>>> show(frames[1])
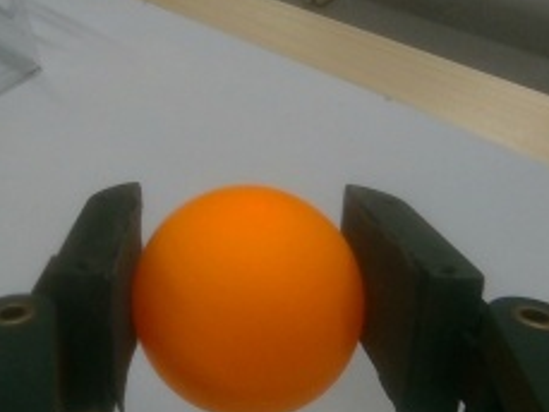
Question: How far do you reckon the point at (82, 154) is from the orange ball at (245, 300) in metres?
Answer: Approximately 0.221 metres.

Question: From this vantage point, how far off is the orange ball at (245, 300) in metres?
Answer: Approximately 0.073 metres.

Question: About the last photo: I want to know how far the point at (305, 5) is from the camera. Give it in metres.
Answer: Approximately 1.765 metres.

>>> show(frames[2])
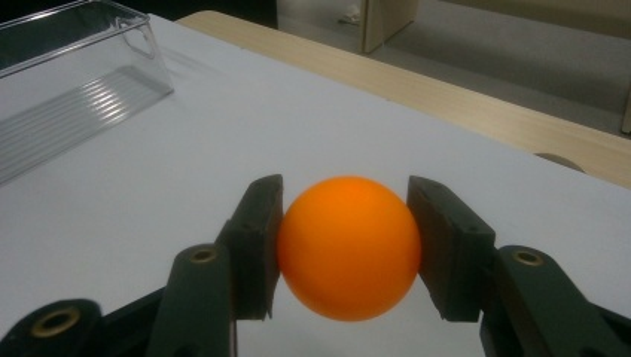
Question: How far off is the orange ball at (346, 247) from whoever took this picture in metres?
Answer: Approximately 0.073 metres.

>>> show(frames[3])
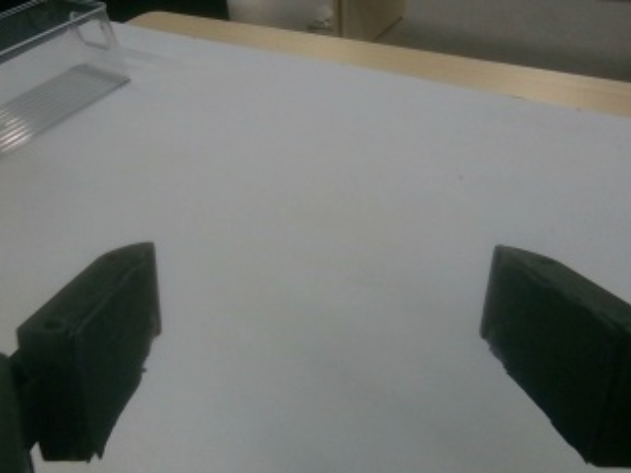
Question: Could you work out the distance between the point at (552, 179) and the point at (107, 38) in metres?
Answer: Approximately 0.394 metres.

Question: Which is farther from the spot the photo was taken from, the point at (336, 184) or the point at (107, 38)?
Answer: The point at (107, 38).

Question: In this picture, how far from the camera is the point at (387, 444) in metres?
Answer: Approximately 0.181 metres.

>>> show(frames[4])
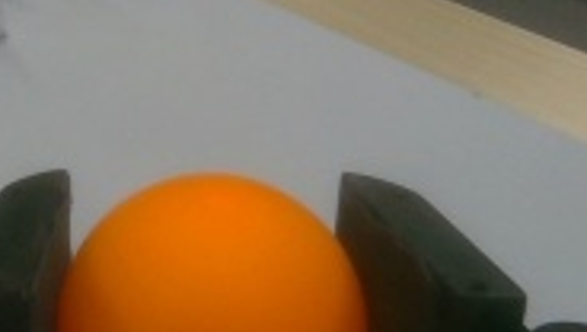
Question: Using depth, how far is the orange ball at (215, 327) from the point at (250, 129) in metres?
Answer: Approximately 0.221 metres.

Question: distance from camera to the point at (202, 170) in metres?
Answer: Approximately 0.271 metres.

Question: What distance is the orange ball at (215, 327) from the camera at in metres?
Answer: Approximately 0.073 metres.

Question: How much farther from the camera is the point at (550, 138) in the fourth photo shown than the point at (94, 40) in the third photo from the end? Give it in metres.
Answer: 0.058 metres.

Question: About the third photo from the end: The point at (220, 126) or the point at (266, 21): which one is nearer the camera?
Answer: The point at (220, 126).

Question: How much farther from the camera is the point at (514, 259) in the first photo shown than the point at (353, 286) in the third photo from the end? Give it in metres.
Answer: 0.174 metres.

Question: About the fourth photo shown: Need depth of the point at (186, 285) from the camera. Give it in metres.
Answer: Approximately 0.074 metres.

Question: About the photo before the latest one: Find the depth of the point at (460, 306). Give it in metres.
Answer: Approximately 0.224 metres.

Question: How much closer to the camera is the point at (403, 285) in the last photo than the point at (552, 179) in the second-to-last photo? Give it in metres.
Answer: 0.204 metres.

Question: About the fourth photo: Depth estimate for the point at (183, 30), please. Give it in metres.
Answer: Approximately 0.336 metres.

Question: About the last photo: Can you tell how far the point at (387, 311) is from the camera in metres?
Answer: Approximately 0.084 metres.

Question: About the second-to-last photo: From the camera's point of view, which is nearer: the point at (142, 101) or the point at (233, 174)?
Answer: The point at (233, 174).

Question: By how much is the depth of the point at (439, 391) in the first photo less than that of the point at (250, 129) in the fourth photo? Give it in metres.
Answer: 0.215 metres.

